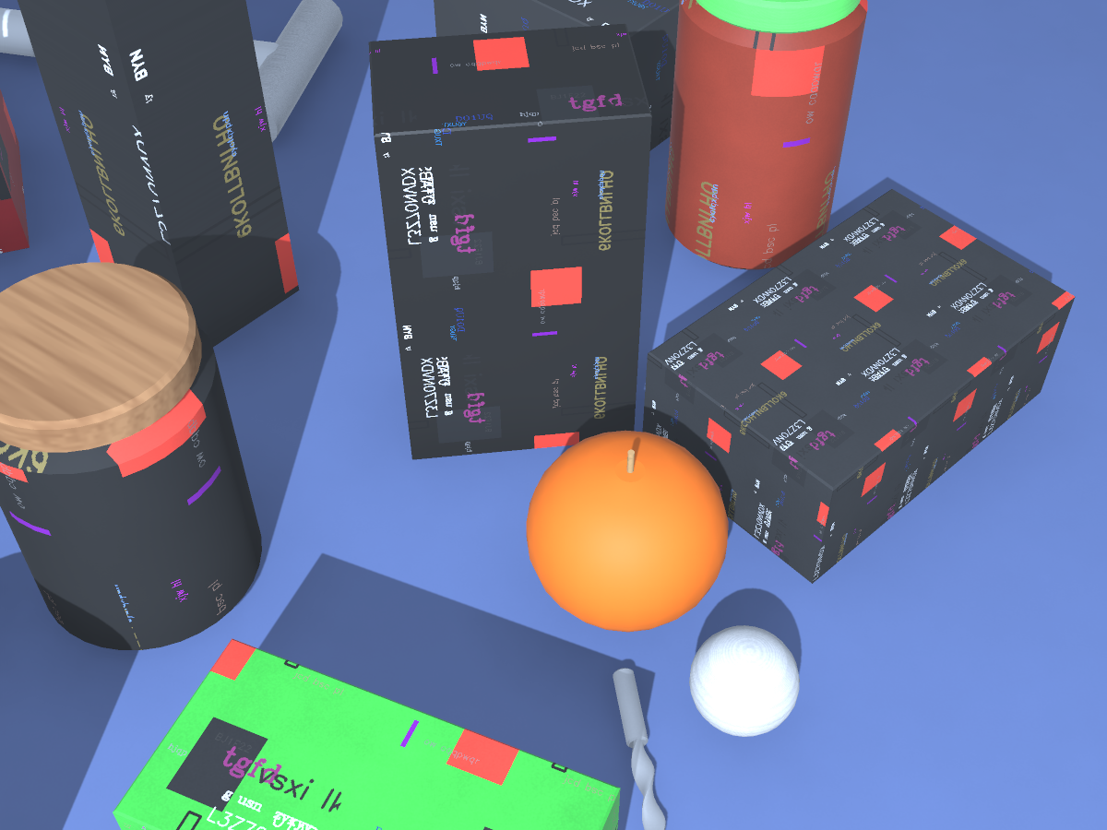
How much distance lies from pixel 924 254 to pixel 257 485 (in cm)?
30.4

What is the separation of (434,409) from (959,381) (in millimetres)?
213

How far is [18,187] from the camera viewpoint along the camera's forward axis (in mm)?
724

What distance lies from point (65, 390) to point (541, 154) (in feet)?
0.595

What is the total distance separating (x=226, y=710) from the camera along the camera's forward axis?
44.8 cm

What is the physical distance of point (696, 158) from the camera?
2.160 ft

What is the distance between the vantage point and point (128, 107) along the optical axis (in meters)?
0.560

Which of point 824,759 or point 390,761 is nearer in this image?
point 390,761

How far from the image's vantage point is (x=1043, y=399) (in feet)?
2.097

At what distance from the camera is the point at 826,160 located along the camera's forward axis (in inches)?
25.85

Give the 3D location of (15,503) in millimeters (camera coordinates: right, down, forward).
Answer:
(-185, 30, 488)

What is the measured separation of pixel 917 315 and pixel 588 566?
0.185 m

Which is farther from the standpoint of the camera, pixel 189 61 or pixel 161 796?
pixel 189 61

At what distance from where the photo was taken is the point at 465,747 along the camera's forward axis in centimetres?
43.9

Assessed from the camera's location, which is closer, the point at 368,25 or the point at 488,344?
the point at 488,344

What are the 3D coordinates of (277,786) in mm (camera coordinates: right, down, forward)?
(-84, 113, 431)

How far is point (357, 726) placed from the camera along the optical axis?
44.4 centimetres

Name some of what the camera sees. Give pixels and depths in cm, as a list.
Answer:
- jar [121, 457]: 47.0 cm
